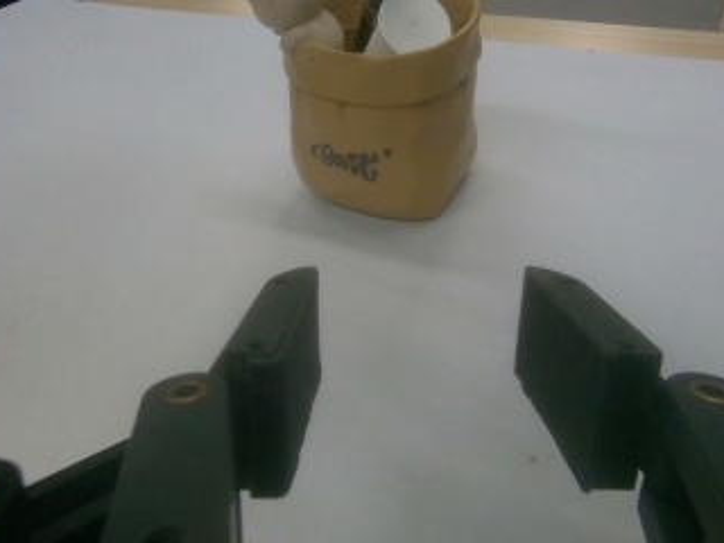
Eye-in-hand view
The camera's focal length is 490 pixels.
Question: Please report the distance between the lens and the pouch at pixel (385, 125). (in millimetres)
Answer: 185 mm

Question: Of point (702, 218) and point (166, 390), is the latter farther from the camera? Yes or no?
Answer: No

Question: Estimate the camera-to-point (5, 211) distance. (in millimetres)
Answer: 270 mm

